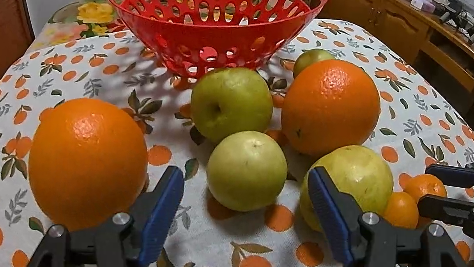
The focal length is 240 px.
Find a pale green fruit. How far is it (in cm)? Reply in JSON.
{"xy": [247, 170], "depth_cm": 12.8}
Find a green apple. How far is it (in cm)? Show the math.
Position in the image: (232, 105)
Opposite edges: (190, 114), (270, 92)
Span in pixels = sqrt((270 - 190)**2 + (114 - 92)**2) = 83 px
Actual span ~ 5.9 cm
Distance = focal length * actual span / span in pixels = 240 * 5.9 / 83 = 17.1 cm
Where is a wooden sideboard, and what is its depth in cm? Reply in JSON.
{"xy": [385, 20], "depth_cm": 122.6}
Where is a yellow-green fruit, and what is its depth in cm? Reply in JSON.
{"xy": [359, 177], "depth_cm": 11.8}
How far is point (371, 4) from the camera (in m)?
1.299
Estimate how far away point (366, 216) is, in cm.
7.3
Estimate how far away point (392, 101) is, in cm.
27.1
